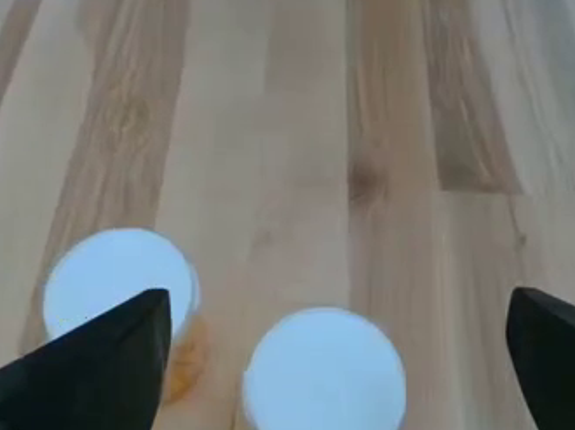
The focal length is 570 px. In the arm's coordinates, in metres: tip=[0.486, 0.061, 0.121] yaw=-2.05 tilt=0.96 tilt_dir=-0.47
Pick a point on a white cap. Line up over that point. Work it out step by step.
White cap: pixel (323, 376)
Spot straight below the gripper: (332, 401)
Offset right in the image: about -0.002 m
Offset up in the image: about 0.007 m
Image right, in the arm's axes = (cos(yaw), sin(yaw)) = (cos(-2.05), sin(-2.05)) = (-0.461, -0.887)
Image up, in the arm's axes = (-sin(yaw), cos(yaw)) = (0.887, -0.461)
Move = offset right * image right + offset up * image up = -0.002 * (-0.461, -0.887) + 0.007 * (0.887, -0.461) = (0.007, -0.001) m
Goal = tip + move = (0.486, 0.061) + (0.007, -0.001) = (0.493, 0.060) m
Distance to move = sqrt(0.007^2 + (-0.001)^2) = 0.007 m
Lined up already (within 0.02 m)? 0.007 < 0.02, so yes
